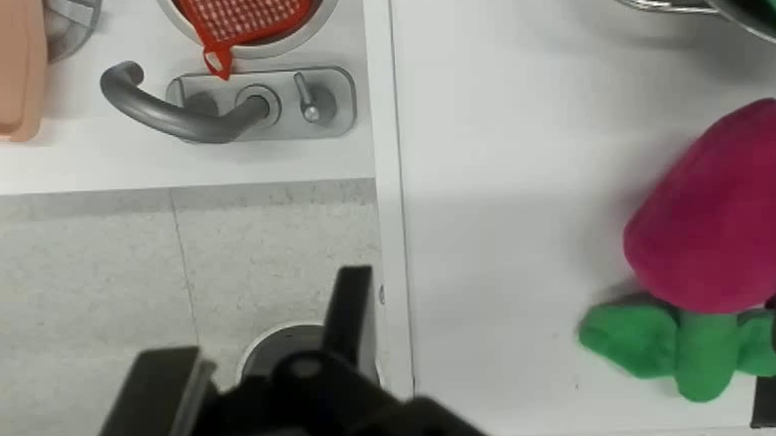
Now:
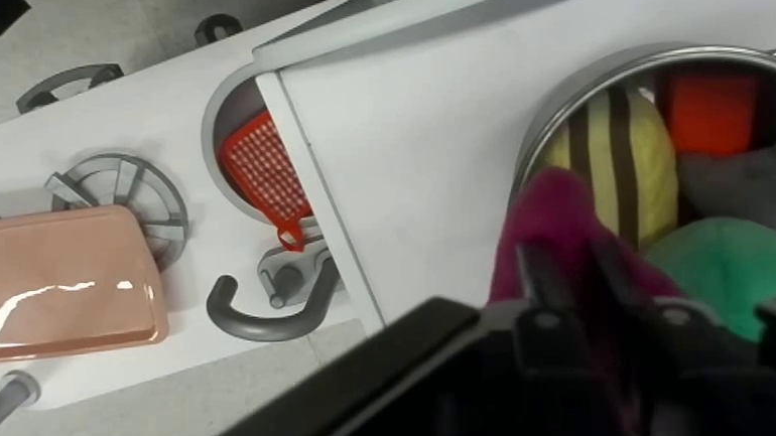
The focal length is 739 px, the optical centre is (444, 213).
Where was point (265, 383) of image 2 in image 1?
[119, 291]
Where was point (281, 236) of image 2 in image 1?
[207, 56]
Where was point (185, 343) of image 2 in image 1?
[52, 159]
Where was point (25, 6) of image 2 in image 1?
out of view
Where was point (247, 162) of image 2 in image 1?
out of view
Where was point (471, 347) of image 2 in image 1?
on the gripper
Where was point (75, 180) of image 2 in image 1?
out of view
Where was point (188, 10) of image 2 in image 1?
out of view
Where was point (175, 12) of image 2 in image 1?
out of view
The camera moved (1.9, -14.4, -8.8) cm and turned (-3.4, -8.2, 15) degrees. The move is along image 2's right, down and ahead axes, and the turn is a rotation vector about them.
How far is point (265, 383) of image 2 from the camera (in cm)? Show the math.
Same point in image 1: (119, 291)
Lens distortion: small
Without the rotation = (119, 291) rotated by (3.4, 8.2, -15) degrees = (263, 308)
Disparity in y = 308 - 383 = -75 px
Pixels from centre = 308 - 213 = 95 px
Depth = (focal length * move down - pixels from centre * move ahead) / disparity = (739 * (-14.4) - 95 * (-8.8)) / (-75) = (-10641.6 - (-836)) / (-75) = -9805.6 / (-75) = 130.7 cm
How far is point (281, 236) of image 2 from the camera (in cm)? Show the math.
Same point in image 1: (207, 56)
Lens distortion: small
Without the rotation = (207, 56) rotated by (3.4, 8.2, -15) degrees = (279, 69)
Disparity in y = 69 - 236 = -167 px
Pixels from centre = 69 - 213 = -144 px
Depth = (focal length * move down - pixels from centre * move ahead) / disparity = (739 * (-14.4) - (-144) * (-8.8)) / (-167) = (-10641.6 - 1267.2) / (-167) = -11908.8 / (-167) = 71.3 cm
